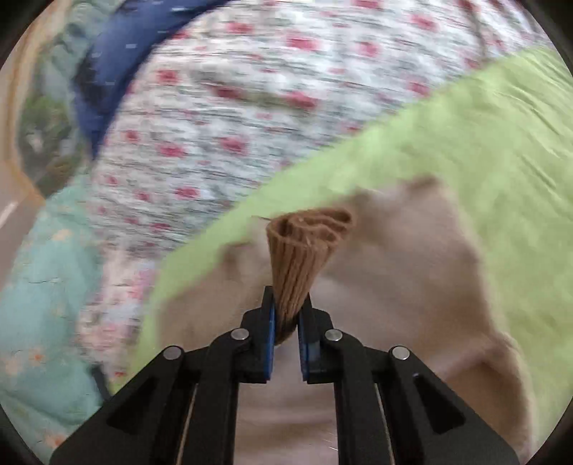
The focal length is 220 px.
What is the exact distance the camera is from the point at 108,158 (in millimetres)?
381

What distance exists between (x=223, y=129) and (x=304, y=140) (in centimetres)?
14.3

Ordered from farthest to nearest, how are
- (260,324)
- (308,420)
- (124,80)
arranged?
1. (124,80)
2. (308,420)
3. (260,324)

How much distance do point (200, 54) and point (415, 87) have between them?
36.7cm

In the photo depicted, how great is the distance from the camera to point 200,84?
0.279 meters

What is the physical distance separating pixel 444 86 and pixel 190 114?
0.444 meters

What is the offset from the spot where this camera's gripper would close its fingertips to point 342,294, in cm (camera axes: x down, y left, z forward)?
(2.0, -5.5, 7.2)

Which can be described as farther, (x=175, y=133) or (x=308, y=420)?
(x=175, y=133)

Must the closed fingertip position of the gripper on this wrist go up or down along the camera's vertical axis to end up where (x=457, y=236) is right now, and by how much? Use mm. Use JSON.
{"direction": "up", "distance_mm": 36}

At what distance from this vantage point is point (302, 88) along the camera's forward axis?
28.4 cm

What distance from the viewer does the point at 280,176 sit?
1.270ft

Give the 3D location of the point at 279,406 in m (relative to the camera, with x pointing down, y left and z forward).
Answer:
(0.161, 0.003, 0.162)

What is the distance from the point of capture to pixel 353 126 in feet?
1.086

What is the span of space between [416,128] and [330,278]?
23.8cm

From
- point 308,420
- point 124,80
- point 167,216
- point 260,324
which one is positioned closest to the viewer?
point 260,324

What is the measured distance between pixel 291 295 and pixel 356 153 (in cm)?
27.4

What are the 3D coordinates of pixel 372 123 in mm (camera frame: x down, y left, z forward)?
(-183, -146, 306)

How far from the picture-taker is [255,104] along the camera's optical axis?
309 mm

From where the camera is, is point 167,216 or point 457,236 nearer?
point 457,236

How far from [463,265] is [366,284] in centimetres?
9.1

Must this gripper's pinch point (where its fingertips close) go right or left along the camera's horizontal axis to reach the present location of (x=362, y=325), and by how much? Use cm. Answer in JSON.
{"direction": "right", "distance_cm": 6.7}

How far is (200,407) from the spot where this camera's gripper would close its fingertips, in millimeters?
90

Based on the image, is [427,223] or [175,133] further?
[175,133]

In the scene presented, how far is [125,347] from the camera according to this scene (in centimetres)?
44.4

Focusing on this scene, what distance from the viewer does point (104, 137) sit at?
345 millimetres

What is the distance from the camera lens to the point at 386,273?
178mm

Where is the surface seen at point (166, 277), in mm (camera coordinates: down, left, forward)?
(106, 294, 495)
